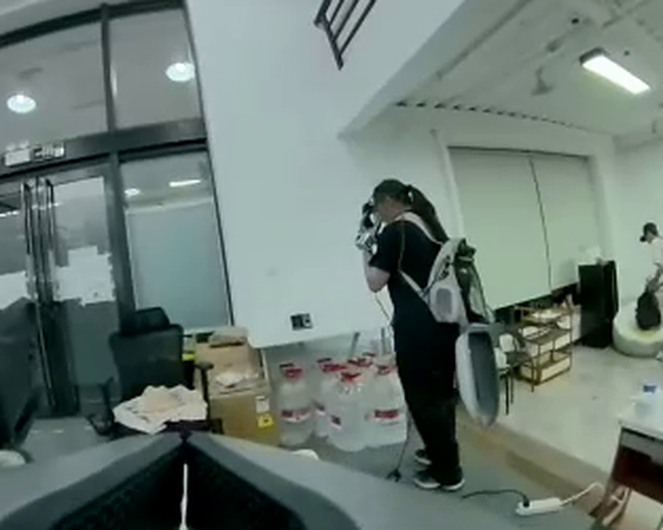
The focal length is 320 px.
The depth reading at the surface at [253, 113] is 2.65 m.
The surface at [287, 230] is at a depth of 2.71 m.
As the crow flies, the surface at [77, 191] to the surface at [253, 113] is 1.76 m.
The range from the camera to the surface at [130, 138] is 2.36 m.
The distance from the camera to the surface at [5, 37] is 1.83 m.
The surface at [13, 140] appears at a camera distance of 1.95 m.
